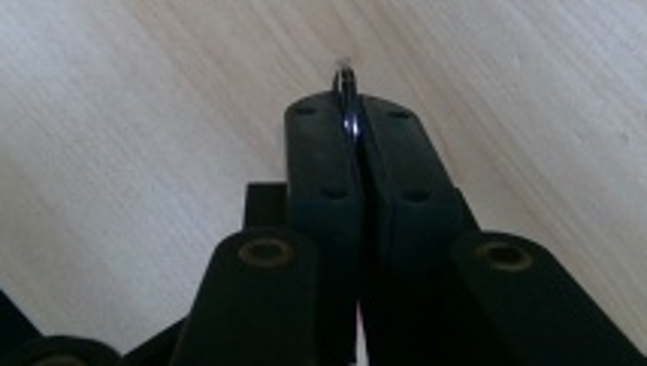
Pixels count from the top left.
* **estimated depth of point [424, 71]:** 20.4 cm.
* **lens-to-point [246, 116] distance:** 20.5 cm.
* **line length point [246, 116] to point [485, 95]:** 7.5 cm.
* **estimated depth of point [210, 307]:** 6.5 cm.
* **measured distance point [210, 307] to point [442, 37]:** 15.6 cm.
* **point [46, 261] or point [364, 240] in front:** Point [364, 240].
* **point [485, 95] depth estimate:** 20.5 cm.
